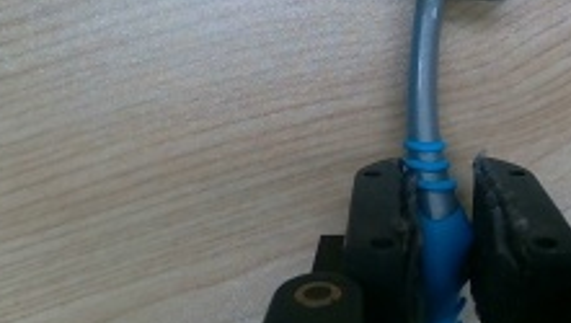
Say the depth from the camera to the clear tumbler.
This image doesn't seem to have a clear tumbler in it.
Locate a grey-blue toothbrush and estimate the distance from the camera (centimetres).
[432, 96], 9.4 centimetres
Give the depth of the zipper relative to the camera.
I can't spot any zipper.
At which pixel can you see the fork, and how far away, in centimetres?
I'd need a view that shows the fork, and this one doesn't.
